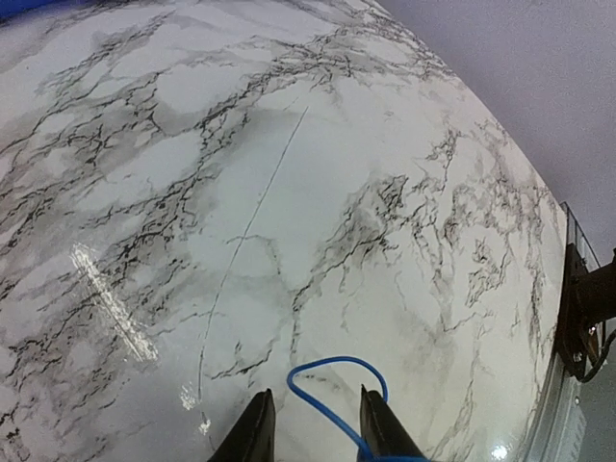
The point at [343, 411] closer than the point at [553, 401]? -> yes
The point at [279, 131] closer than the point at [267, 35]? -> yes
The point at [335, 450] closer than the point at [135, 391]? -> no
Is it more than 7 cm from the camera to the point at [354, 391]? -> yes
